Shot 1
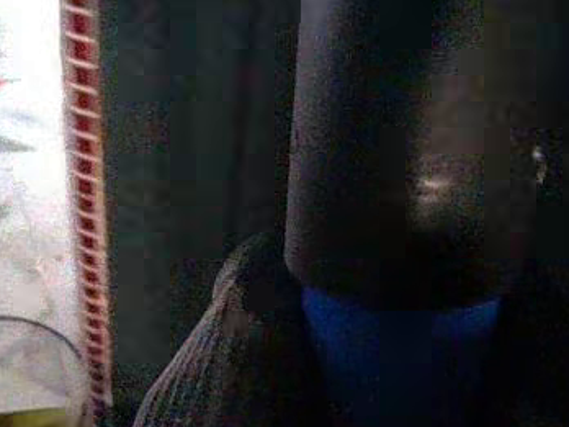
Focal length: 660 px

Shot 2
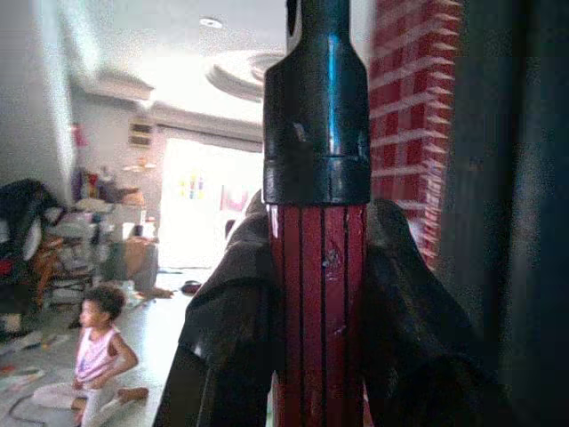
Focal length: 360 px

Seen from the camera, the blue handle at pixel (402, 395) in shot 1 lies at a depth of 6.3 centimeters.
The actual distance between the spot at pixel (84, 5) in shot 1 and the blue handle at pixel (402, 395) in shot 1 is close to 43.7 centimeters.
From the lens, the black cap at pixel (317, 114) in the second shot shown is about 6.5 centimeters away.
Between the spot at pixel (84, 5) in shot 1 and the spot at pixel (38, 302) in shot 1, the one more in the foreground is the spot at pixel (84, 5) in shot 1.
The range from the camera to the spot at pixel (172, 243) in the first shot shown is 57.6 centimeters.
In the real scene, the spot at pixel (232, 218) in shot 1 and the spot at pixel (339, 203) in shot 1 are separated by 49.7 centimeters, point to point.
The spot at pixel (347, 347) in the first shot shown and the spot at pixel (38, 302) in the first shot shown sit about 110.8 centimeters from each other.
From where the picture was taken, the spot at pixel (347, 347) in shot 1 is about 6.3 centimeters away.
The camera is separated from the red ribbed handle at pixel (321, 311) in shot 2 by 6.9 centimeters.
